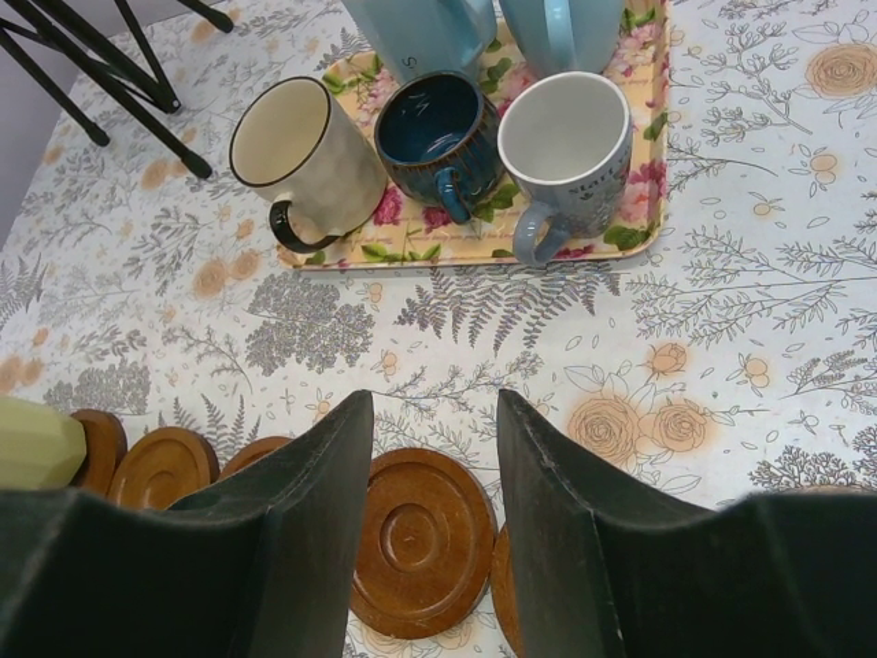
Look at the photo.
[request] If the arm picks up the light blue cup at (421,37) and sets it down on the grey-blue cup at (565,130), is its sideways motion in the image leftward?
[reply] No
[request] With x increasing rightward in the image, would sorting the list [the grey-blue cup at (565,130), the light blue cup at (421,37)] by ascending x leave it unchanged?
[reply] No
